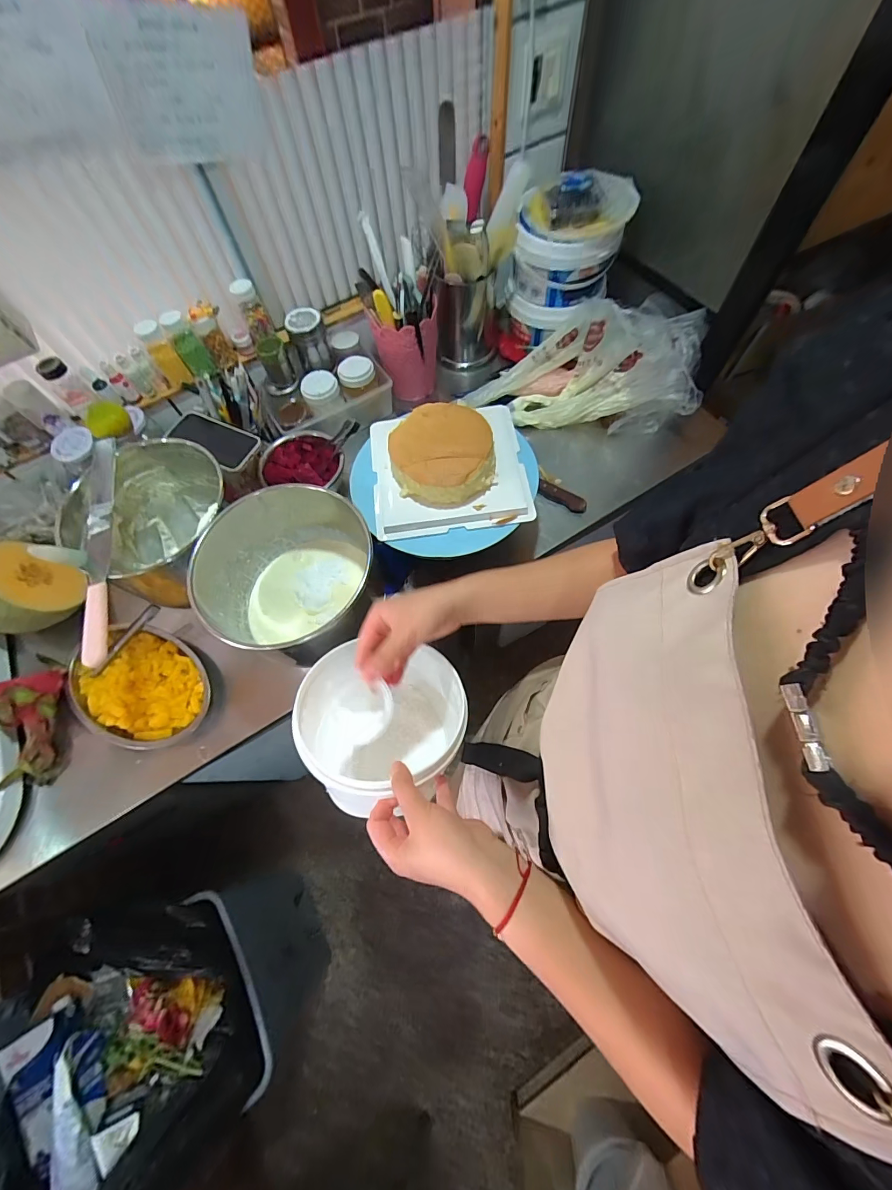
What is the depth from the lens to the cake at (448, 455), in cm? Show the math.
Opposite edges: (388, 455), (495, 455)
True span across the line of sight: about 16.0 cm
Span in the image = 495 - 388 = 107 px
Focal length: about 410 px
Distance from the camera = focal length * true span / span in the image = 410 * 16.0 / 107 = 61.3 cm
